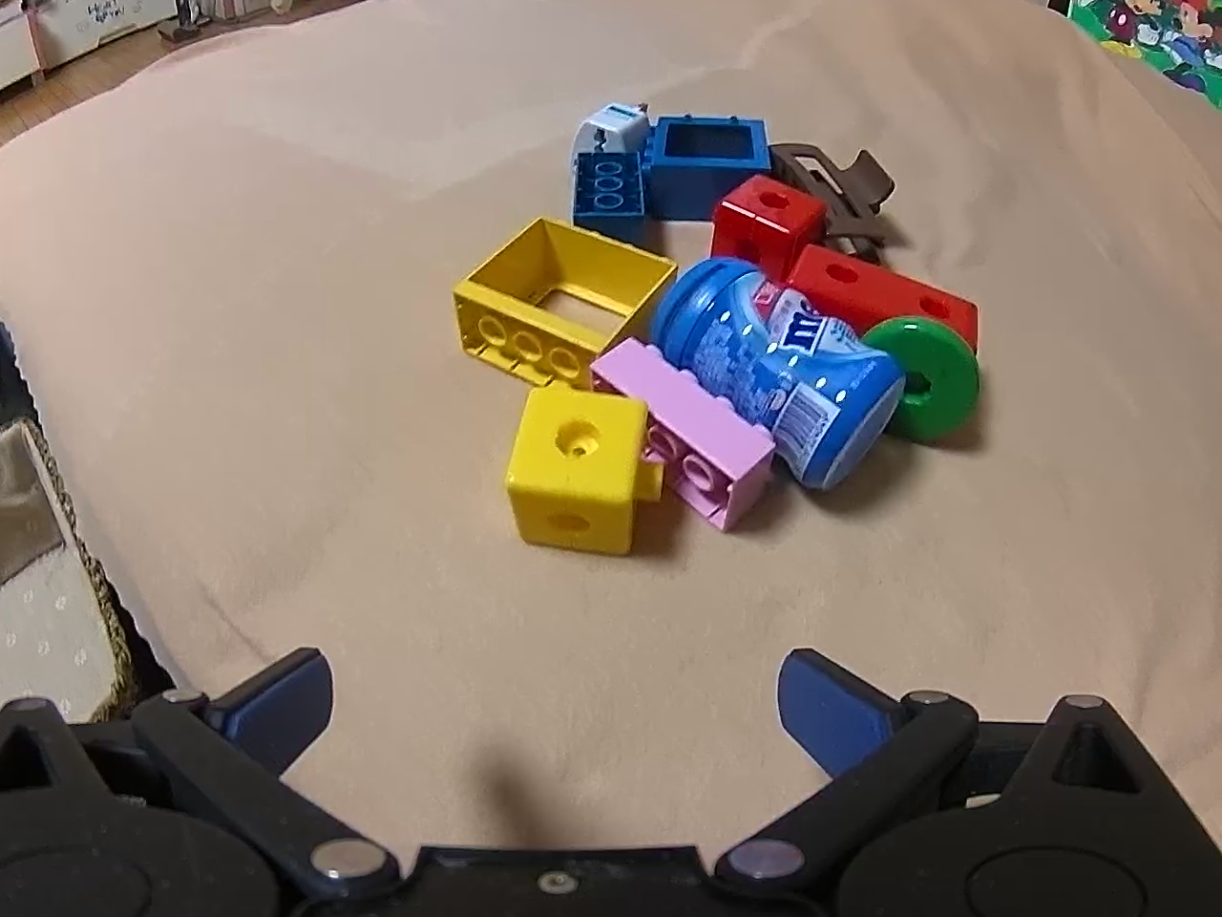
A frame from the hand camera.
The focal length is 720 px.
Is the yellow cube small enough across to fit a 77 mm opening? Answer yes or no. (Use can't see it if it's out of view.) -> Yes
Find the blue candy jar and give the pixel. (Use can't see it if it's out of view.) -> [776, 373]
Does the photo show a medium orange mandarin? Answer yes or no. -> No
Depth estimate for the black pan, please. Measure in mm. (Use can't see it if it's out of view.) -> can't see it
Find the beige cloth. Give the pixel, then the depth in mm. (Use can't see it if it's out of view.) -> [314, 253], 326 mm
